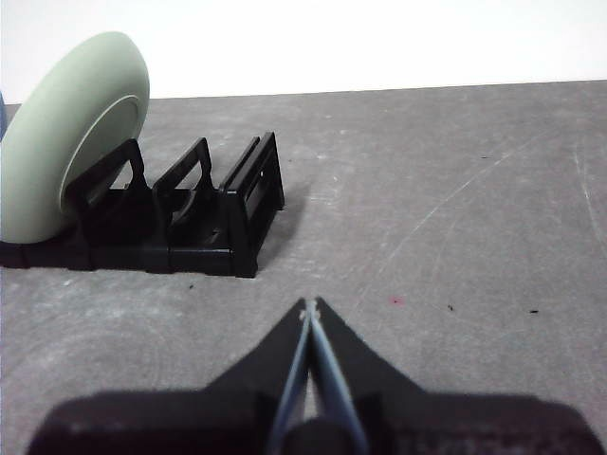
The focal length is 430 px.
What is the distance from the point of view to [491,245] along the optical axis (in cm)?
34.7

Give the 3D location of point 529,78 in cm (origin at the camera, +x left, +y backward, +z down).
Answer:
(-35.4, -69.7, -24.0)

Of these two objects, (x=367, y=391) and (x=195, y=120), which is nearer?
(x=367, y=391)

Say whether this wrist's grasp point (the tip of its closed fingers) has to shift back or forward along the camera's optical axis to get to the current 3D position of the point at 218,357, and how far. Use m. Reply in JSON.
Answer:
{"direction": "forward", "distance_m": 0.144}

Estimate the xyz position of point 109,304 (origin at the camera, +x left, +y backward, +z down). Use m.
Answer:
(0.155, -0.330, 0.061)

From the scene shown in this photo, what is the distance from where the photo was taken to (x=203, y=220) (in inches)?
16.18

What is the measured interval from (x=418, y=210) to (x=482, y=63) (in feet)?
1.40

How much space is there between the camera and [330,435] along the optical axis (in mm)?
94

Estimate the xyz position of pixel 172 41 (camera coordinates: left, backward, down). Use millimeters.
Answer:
(247, -764, -329)

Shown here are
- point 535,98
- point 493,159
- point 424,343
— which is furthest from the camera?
point 535,98

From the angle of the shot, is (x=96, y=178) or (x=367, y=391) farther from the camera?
(x=96, y=178)

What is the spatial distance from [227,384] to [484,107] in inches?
24.75

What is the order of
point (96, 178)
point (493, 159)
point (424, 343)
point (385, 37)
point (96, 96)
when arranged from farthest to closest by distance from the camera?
point (385, 37) → point (493, 159) → point (96, 178) → point (96, 96) → point (424, 343)

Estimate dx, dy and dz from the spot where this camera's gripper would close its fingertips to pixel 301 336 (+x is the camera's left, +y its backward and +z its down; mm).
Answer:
(2, 32, 0)

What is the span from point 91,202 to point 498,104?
1.794 feet

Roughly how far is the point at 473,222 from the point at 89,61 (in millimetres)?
325

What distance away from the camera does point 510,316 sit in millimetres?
283

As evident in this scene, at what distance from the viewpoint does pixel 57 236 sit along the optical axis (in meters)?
0.37

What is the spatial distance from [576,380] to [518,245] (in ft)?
0.42

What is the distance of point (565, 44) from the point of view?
66.4 centimetres

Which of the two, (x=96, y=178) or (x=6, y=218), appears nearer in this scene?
(x=6, y=218)

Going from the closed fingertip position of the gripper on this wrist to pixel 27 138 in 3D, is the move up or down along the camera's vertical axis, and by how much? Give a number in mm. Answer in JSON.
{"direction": "up", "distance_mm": 82}

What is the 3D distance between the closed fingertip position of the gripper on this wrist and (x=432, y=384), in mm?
147

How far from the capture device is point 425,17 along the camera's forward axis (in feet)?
2.23

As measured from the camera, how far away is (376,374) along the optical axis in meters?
0.08

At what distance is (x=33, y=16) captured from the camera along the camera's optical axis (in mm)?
780

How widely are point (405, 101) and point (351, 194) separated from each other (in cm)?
30.2
